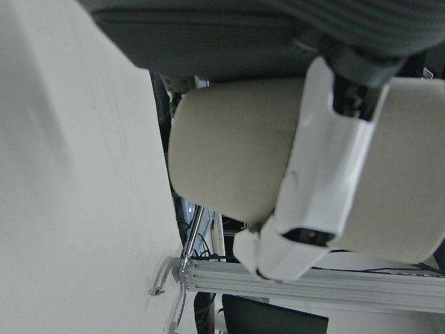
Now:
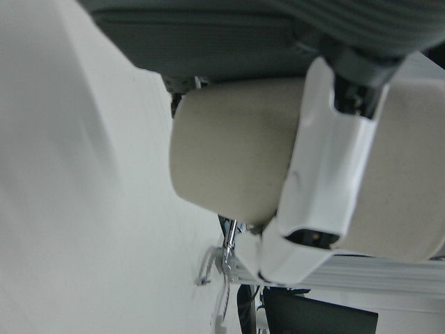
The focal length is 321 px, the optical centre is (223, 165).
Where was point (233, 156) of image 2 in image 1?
moved
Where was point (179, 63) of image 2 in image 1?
on the gripper
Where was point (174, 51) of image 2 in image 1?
on the gripper
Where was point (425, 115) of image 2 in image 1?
moved
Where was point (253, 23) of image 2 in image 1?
on the gripper
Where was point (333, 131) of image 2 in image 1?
moved
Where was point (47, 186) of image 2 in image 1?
out of view
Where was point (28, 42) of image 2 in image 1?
out of view
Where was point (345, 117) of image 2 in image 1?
moved
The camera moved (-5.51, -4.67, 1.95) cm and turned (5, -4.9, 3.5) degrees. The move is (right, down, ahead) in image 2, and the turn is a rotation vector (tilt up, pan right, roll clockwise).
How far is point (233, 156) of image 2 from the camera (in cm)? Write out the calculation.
In image 1: it moved, so can't triangulate
Estimated depth ~ 10.1 cm
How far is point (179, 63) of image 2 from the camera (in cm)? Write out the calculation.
In image 1: it moves with the camera, so can't triangulate
Estimated depth ~ 9.3 cm
